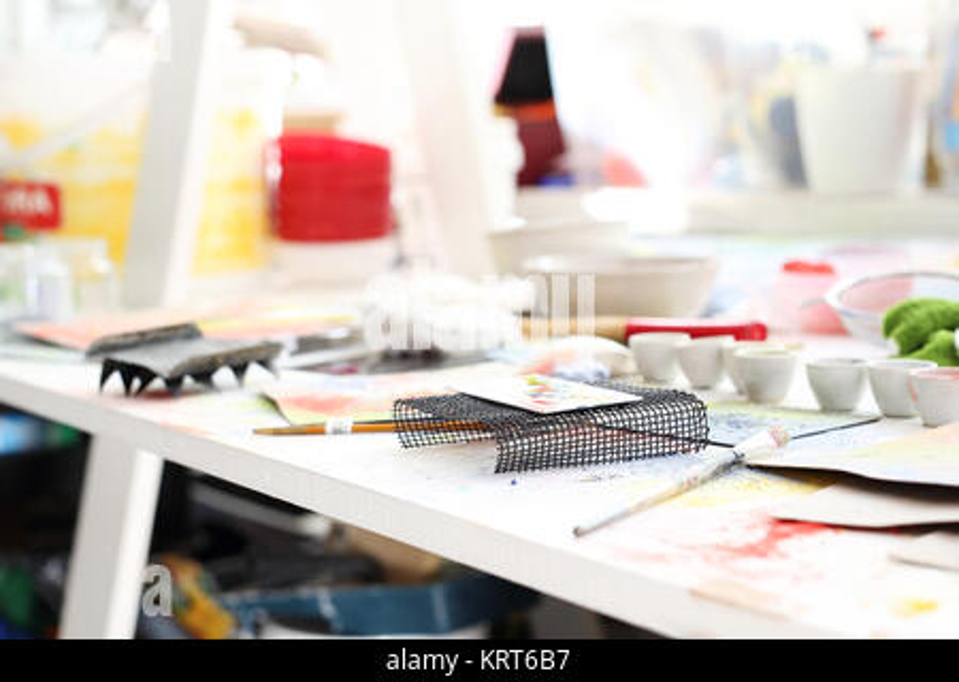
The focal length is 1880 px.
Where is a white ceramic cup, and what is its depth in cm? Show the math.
Pixel: (862, 128)
Edges: (825, 67), (898, 190)
Size in pixels = √((898 - 825)² + (190 - 67)²) = 143 px
Physical size ≈ 11.9 cm
Distance = focal length × physical size / size in pixels = 1880 × 11.9 / 143 = 156.4 cm
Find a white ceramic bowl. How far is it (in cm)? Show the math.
Pixel: (634, 284)
Edges: (527, 271), (710, 288)
Size in pixels = √((710 - 527)² + (288 - 271)²) = 184 px
Physical size ≈ 12.1 cm
Distance = focal length × physical size / size in pixels = 1880 × 12.1 / 184 = 123.6 cm
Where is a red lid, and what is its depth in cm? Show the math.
Pixel: (333, 152)
Edges: (278, 145), (388, 160)
Size in pixels = √((388 - 278)² + (160 - 145)²) = 111 px
Physical size ≈ 9.0 cm
Distance = focal length × physical size / size in pixels = 1880 × 9.0 / 111 = 152.4 cm
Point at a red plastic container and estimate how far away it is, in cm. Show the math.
Pixel: (331, 190)
Edges: (278, 180), (388, 201)
Size in pixels = √((388 - 278)² + (201 - 180)²) = 112 px
Physical size ≈ 9.2 cm
Distance = focal length × physical size / size in pixels = 1880 × 9.2 / 112 = 154.4 cm
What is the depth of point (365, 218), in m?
1.555
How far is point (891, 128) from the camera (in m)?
1.550
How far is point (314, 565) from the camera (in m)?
1.440
